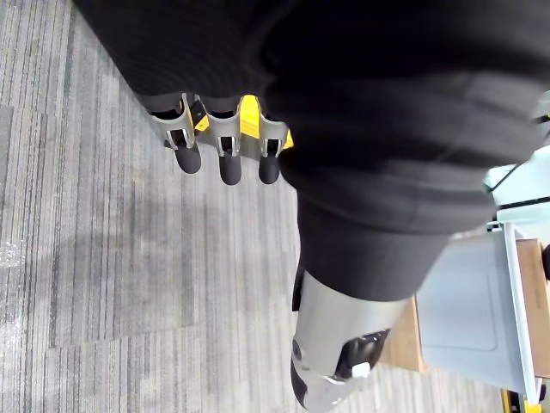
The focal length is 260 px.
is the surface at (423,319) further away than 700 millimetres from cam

yes

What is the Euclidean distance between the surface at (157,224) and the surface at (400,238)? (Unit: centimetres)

Around 64.6 centimetres.

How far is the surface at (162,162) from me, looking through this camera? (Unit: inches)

That's 25.7 inches.

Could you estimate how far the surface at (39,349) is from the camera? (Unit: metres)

About 0.463 metres.

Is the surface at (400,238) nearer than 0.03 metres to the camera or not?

no

